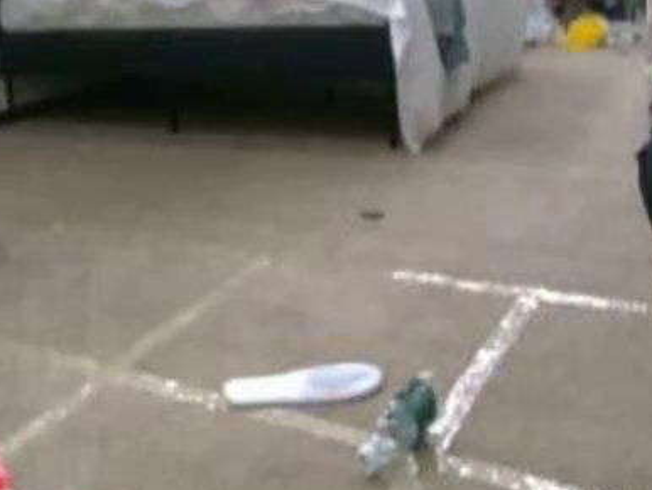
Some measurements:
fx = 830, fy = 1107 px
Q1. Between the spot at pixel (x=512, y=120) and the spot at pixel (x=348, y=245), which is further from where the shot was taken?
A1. spot at pixel (x=512, y=120)

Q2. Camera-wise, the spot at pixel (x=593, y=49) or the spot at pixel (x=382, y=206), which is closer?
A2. spot at pixel (x=382, y=206)

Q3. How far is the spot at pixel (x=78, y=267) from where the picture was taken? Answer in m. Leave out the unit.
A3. 2.00

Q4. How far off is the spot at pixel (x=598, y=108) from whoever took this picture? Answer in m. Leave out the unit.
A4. 3.28

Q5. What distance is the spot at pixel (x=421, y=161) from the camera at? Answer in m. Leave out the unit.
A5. 2.75

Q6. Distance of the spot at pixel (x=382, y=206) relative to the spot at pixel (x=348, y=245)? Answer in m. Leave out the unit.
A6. 0.30

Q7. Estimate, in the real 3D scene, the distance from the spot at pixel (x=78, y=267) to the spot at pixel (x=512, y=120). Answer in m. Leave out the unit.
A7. 1.81

